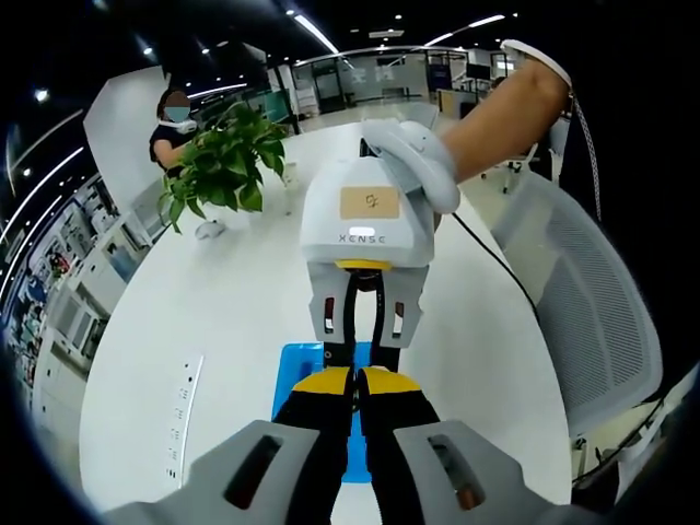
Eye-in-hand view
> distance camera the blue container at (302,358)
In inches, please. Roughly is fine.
12 in
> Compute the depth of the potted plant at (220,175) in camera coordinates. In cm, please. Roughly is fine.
45 cm
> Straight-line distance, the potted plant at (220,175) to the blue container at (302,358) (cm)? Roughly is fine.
45 cm
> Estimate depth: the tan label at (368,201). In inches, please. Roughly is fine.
4 in
